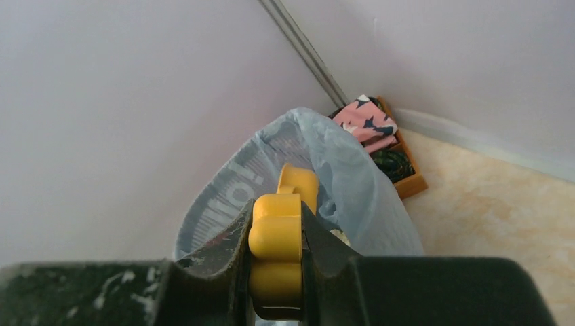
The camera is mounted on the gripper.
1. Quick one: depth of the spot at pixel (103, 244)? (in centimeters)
Estimated at 69 cm.
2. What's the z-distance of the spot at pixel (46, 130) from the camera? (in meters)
I'd say 0.56 m.
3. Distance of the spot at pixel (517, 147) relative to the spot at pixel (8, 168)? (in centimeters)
Around 92 cm.
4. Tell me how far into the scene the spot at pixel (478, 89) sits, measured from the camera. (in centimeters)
I'd estimate 46 cm.
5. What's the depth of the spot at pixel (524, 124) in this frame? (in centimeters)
It's 45 cm away.
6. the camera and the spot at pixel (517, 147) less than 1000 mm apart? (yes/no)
yes
